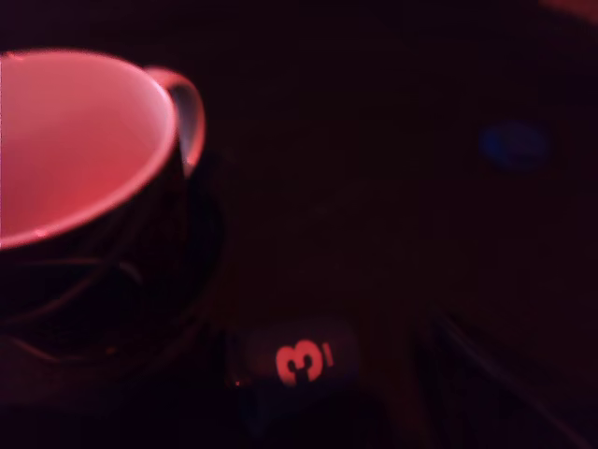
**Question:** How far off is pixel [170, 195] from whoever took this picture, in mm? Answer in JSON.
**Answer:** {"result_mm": 121}

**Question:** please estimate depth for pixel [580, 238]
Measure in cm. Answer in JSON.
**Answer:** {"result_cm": 19.5}

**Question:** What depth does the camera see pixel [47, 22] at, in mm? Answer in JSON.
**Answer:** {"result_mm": 296}

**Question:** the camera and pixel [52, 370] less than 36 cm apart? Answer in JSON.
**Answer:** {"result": true}

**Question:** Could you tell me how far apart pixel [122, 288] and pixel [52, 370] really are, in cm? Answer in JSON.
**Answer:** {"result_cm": 5.5}

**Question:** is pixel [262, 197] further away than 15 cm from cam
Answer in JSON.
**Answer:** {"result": true}

